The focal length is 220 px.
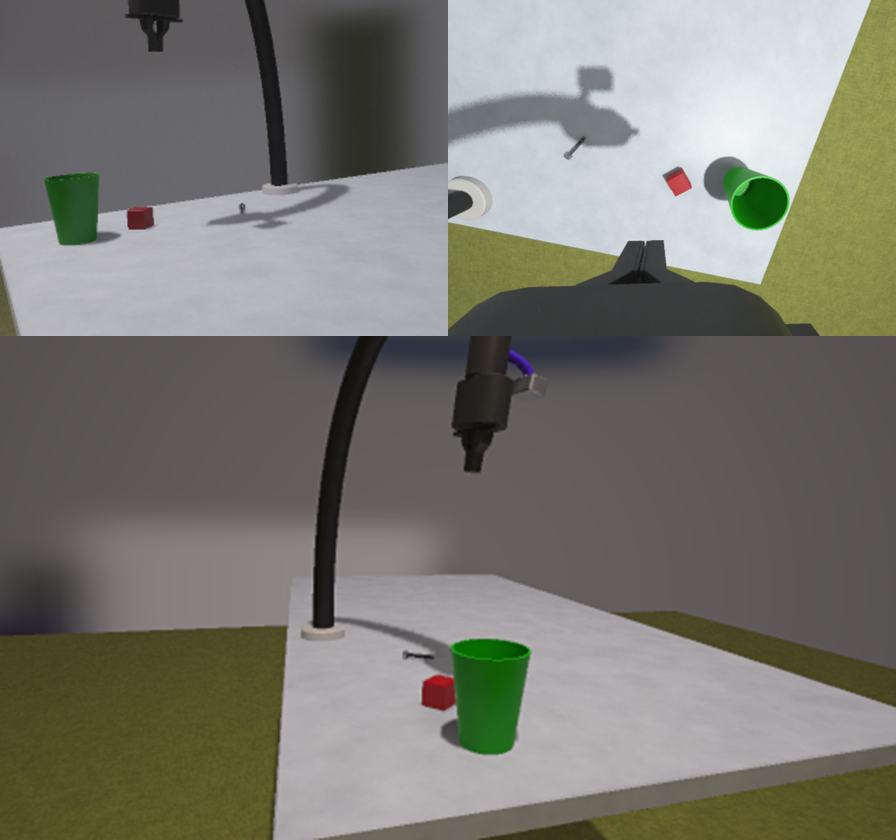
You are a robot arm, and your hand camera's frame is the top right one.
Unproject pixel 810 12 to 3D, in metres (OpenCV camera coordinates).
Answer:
(0.235, -0.263, 0.368)

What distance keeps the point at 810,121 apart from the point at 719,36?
229 millimetres

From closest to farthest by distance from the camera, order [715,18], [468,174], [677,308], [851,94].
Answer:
[677,308] → [715,18] → [468,174] → [851,94]

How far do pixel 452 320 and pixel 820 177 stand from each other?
2.88 metres

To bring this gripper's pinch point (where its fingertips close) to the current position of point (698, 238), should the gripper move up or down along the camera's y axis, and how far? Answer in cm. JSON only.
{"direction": "down", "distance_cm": 10.7}

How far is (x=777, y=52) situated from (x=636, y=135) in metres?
0.29

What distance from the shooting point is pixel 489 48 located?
387 mm

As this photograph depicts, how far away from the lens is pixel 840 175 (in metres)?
1.37

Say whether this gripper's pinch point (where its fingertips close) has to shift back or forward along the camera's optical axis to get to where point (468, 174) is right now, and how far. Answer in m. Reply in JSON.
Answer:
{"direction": "forward", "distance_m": 0.325}

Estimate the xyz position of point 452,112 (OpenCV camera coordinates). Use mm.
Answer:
(-420, -105, 415)

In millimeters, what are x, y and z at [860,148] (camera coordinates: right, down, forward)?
(1145, -117, 1322)

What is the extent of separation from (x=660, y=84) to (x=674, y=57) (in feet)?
0.17

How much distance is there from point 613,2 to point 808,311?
7.076ft

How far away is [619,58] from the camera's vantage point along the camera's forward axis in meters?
0.39

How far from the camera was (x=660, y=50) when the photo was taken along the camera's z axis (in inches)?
15.16

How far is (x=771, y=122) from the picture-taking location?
0.41 meters

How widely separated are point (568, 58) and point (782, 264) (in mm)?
1732

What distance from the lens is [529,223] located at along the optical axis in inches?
18.56

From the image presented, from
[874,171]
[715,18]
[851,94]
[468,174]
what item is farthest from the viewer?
[874,171]

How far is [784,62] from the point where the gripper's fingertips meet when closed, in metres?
0.42

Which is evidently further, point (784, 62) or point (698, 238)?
point (698, 238)

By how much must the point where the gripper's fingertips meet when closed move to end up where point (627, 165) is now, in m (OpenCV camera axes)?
(-0.075, -0.053, 0.317)

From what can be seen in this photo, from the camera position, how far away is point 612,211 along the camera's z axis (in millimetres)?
462

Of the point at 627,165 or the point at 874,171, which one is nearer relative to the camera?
the point at 627,165

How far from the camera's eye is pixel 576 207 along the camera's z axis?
46.1 cm

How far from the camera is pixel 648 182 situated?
0.45m
